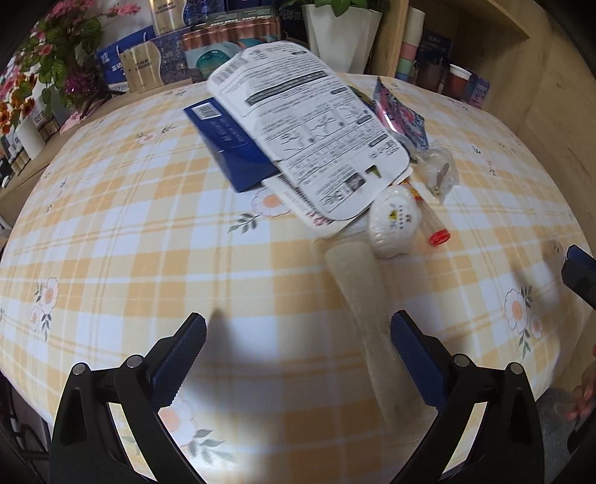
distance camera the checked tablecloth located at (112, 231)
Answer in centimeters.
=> 15.3 centimeters
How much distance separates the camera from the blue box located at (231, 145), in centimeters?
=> 14.4 centimeters
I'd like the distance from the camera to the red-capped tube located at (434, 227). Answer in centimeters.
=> 15.6 centimeters
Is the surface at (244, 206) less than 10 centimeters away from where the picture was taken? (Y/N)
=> N
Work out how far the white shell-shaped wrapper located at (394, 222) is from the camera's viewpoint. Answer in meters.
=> 0.138 meters
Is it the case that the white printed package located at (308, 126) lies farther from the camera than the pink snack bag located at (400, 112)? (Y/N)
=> N
